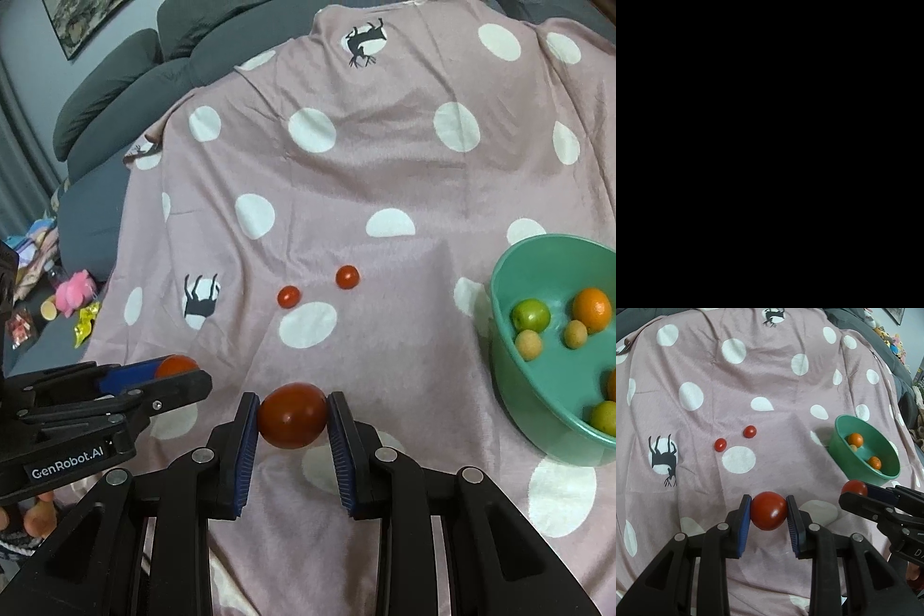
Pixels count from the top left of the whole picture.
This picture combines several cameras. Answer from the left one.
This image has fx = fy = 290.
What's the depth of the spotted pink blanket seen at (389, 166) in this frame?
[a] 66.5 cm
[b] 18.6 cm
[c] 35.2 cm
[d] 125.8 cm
c
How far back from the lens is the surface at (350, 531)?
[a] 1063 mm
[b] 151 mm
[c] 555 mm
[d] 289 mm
b
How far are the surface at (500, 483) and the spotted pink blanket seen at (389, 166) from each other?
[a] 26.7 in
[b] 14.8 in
b
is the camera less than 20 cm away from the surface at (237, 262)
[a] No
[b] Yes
a
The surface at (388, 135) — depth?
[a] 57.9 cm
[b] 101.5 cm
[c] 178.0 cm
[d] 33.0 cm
d
